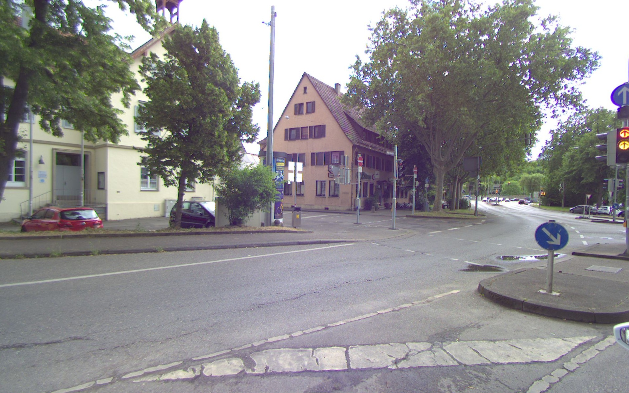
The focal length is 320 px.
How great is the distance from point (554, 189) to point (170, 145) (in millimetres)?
93294

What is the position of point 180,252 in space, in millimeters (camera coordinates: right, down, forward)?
(-3382, 1273, 8003)

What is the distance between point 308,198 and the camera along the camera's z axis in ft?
115

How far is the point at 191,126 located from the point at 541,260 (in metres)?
11.2

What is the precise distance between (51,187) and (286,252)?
1982cm

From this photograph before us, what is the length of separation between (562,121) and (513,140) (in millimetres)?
58834

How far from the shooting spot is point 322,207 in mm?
33890

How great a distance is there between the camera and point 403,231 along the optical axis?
1373 centimetres

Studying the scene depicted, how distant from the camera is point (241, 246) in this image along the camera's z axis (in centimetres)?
902

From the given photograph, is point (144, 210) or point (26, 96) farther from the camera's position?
point (144, 210)

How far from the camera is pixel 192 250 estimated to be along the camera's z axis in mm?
8269

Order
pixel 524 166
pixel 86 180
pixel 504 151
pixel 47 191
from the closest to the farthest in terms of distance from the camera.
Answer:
1. pixel 47 191
2. pixel 86 180
3. pixel 504 151
4. pixel 524 166

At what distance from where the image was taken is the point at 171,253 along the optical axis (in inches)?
304

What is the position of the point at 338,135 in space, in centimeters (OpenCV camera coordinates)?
(219, -629, 3305)

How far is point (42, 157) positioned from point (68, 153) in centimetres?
391

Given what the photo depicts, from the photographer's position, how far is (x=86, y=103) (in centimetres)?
1235

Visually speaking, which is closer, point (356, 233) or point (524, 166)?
point (356, 233)

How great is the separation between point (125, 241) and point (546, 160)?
3441 inches

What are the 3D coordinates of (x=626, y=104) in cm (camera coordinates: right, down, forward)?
(857, -250, 892)

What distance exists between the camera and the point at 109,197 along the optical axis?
2049cm

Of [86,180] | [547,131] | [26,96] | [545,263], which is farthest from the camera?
[547,131]

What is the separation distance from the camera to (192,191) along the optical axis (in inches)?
973
